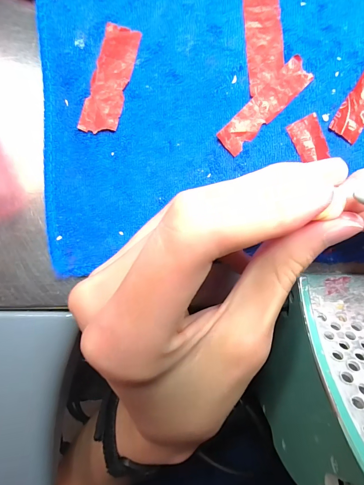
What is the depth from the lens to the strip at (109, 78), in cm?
15.0
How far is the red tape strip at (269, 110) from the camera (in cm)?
15.0
